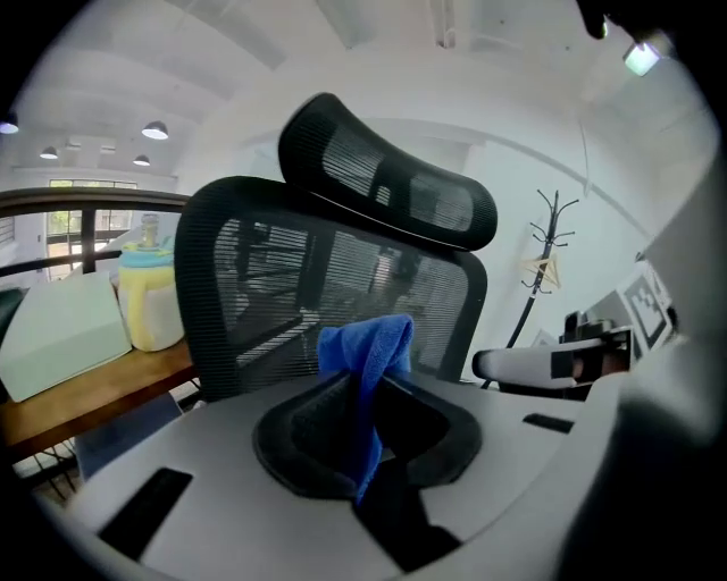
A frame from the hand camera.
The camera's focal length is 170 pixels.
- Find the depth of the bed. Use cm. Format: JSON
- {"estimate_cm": null}
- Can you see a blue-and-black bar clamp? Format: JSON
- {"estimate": false}
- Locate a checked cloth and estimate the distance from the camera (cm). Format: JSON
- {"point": null, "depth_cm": null}
